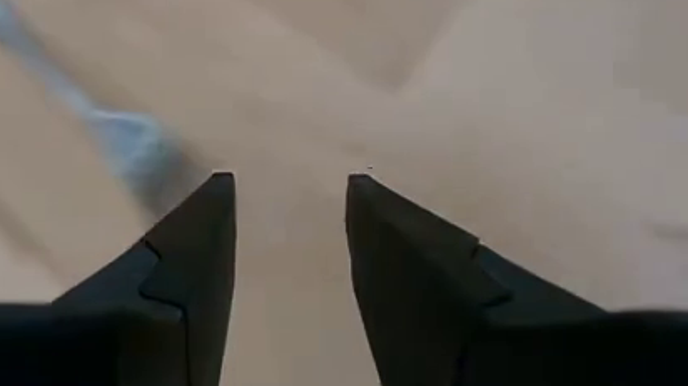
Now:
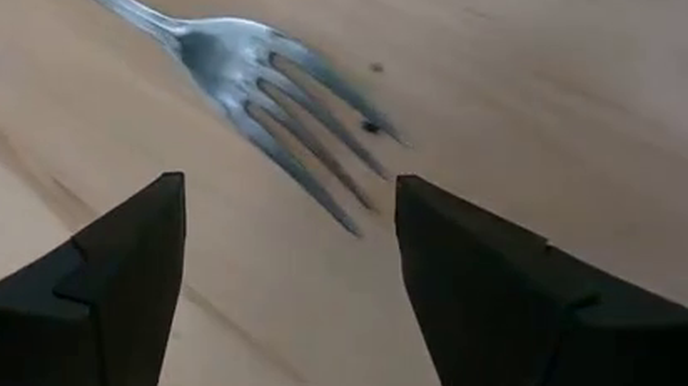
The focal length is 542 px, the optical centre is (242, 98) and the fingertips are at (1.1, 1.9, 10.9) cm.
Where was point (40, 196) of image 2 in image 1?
out of view
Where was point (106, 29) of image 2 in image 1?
[55, 103]
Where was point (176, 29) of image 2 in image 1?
[102, 114]
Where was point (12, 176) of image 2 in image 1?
out of view
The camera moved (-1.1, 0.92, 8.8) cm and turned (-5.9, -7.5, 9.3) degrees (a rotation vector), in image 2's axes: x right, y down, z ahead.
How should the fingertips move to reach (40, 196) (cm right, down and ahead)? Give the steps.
In image 1: out of view, so can't triangulate
Depth by eye ≈ 17.9 cm
Right of the camera = (x - centre x) × depth / focal length = (40 - 242) × 17.9 / 542 = -6.7 cm
Down from the camera = (y - centre y) × depth / focal length = (196 - 98) × 17.9 / 542 = 3.2 cm
From the fingertips = (right, down, depth) - fingertips = (-6.7, 3.2, 17.9) - (1.1, 1.9, 10.9) = (-7.8, 1.3, 7.0) cm
Between the fingers? no
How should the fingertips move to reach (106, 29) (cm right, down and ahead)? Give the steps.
In image 1: (55, 103)
Lens distortion: small
Corrected for the turn = (55, 103) rotated by (5.9, 7.5, -9.3) degrees = (130, 72)
Parallax in y = 72 - 29 = 43 px
Pixels from centre = 72 - 98 = -26 px
Depth = (focal length × move down - pixels from centre × move ahead) / parallax = (542 × 0.92 - (-26) × 8.8) / 43 = (498.64 - (-228.8)) / 43 = 727.44 / 43 = 16.9 cm
Right of the camera = (x - centre x) × depth / focal length = (106 - 242) × 16.9 / 542 = -4.2 cm
Down from the camera = (y - centre y) × depth / focal length = (29 - 98) × 16.9 / 542 = -2.2 cm
From the fingertips = (right, down, depth) - fingertips = (-4.2, -2.2, 16.9) - (1.1, 1.9, 10.9) = (-5.3, -4.1, 6.0) cm
Between the fingers? no
